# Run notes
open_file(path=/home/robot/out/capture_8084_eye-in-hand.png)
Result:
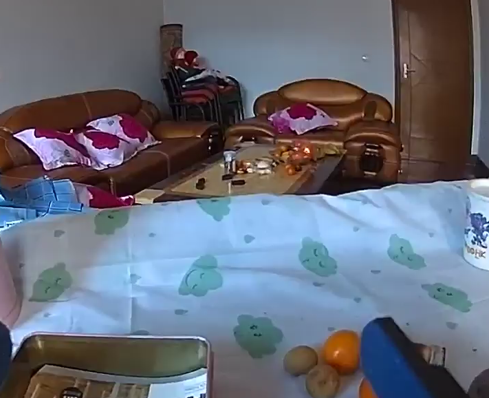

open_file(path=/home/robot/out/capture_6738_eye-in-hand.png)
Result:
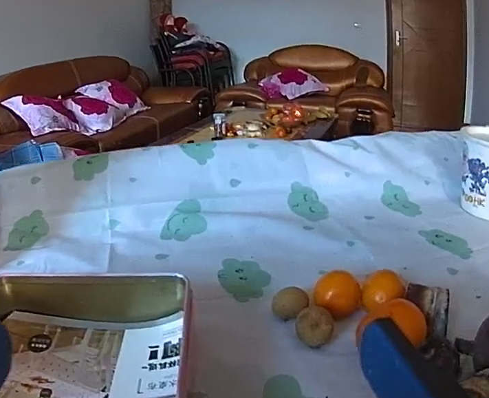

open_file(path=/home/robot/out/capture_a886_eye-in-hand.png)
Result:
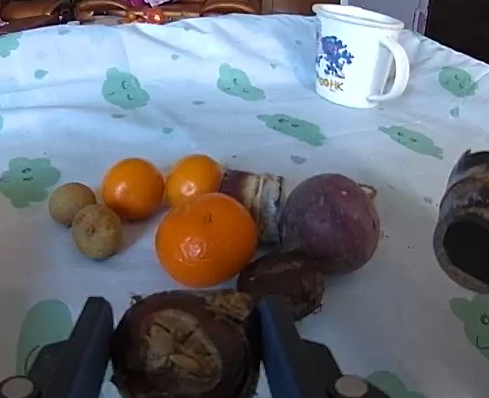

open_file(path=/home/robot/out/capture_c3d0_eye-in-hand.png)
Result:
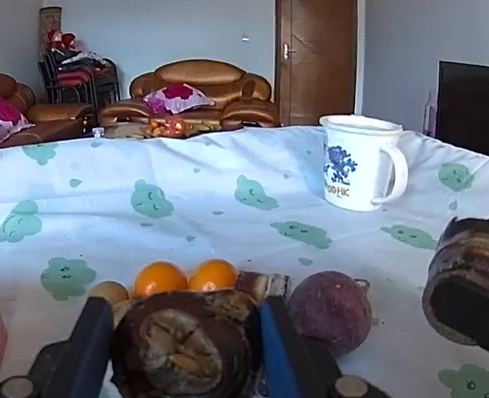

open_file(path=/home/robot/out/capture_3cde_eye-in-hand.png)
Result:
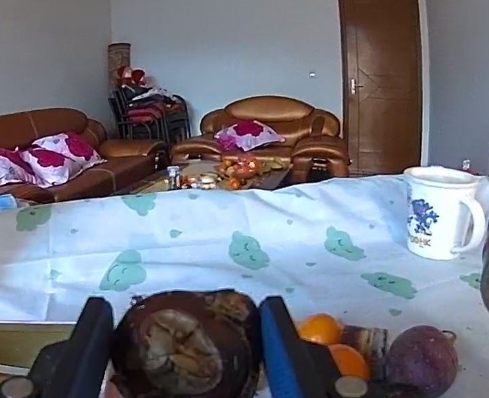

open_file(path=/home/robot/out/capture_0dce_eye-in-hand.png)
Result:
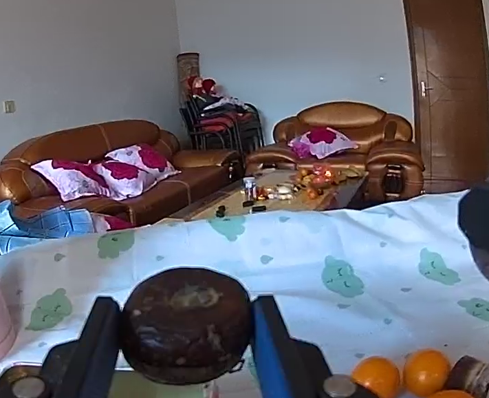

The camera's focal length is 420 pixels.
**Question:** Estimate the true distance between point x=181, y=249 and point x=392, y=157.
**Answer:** 3.17 metres

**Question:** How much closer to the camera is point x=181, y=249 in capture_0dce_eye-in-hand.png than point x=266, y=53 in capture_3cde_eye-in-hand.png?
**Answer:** 3.82 metres

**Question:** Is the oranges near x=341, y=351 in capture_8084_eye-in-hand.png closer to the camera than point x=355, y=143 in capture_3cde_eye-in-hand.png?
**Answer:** Yes

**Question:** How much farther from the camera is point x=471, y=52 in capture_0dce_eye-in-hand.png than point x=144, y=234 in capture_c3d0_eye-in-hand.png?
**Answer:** 3.37 metres

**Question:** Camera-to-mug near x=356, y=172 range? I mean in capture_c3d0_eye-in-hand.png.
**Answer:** 0.45 metres

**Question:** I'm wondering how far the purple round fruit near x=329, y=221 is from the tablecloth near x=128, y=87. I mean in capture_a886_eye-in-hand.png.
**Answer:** 0.29 metres

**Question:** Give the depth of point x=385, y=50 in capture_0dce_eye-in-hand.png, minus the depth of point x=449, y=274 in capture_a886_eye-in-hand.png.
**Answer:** 3.88 metres

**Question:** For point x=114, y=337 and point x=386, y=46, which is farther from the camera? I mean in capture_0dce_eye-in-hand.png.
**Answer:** Point x=386, y=46

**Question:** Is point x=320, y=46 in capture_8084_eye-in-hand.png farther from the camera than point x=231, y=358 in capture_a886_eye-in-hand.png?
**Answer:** Yes

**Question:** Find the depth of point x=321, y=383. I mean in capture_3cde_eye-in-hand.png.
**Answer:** 0.08 metres

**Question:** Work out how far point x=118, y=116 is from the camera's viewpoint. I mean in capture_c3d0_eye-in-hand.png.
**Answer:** 3.40 metres

